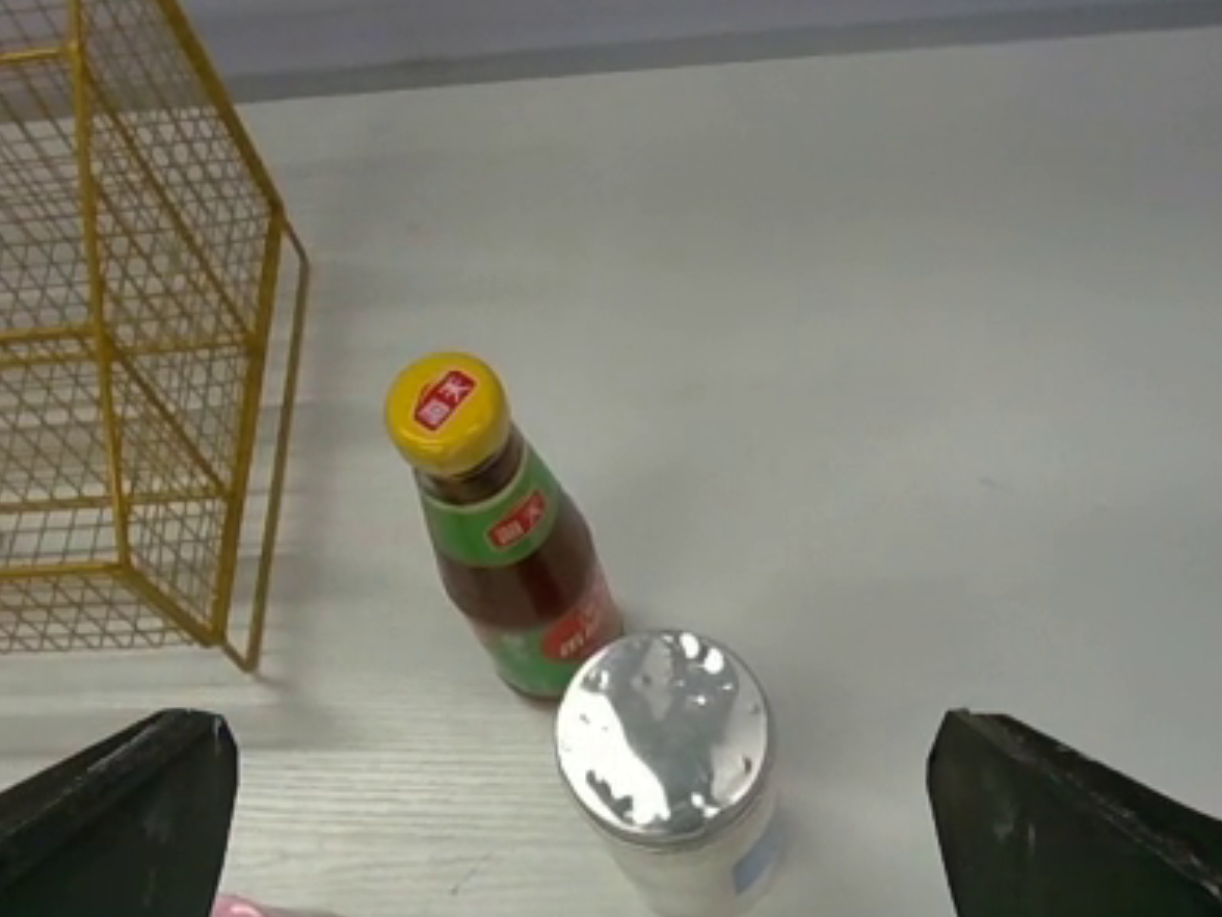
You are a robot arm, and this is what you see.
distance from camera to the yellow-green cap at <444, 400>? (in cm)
32.6
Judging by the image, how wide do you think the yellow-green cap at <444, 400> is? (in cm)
3.2
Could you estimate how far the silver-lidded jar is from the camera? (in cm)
32.3
